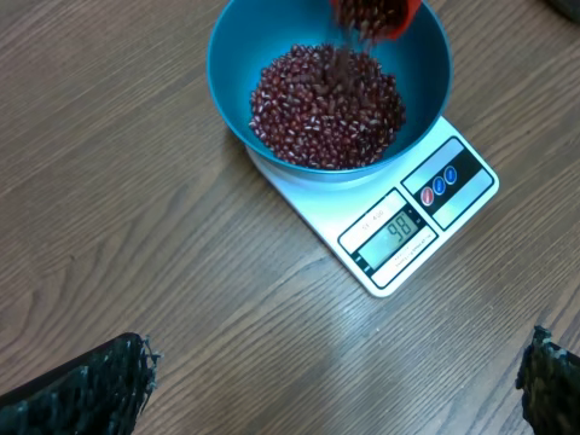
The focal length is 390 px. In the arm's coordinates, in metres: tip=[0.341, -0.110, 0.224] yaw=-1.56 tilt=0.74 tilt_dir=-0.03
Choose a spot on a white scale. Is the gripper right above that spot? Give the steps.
White scale: pixel (384, 216)
Where the gripper would land: (327, 339)
Error right in the image ≈ 0.046 m
Error up in the image ≈ 0.098 m
Image right, in the arm's axes = (cos(yaw), sin(yaw)) = (cos(-1.56), sin(-1.56)) = (0.011, -1.000)
Image up, in the arm's axes = (-sin(yaw), cos(yaw)) = (1.000, 0.011)
Move = error right × image right + error up × image up = 0.046 × (0.011, -1.000) + 0.098 × (1.000, 0.011) = (0.099, -0.045) m
Goal = tip + move = (0.341, -0.110) + (0.099, -0.045) = (0.440, -0.155) m
Distance to move = √(0.099² + (-0.045)²) = 0.109 m
Lined up (within 0.02 m)? 0.109 ≥ 0.02, so no
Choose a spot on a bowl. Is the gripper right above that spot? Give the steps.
Bowl: pixel (261, 25)
Where the gripper would land: (327, 339)
Error right in the image ≈ -0.055 m
Error up in the image ≈ 0.234 m
Image right, in the arm's axes = (cos(yaw), sin(yaw)) = (cos(-1.56), sin(-1.56)) = (0.011, -1.000)
Image up, in the arm's axes = (-sin(yaw), cos(yaw)) = (1.000, 0.011)
Move = error right × image right + error up × image up = -0.055 × (0.011, -1.000) + 0.234 × (1.000, 0.011) = (0.233, 0.058) m
Goal = tip + move = (0.341, -0.110) + (0.233, 0.058) = (0.574, -0.052) m
Distance to move = √(0.233² + 0.058²) = 0.240 m
Lined up (within 0.02 m)? 0.240 ≥ 0.02, so no
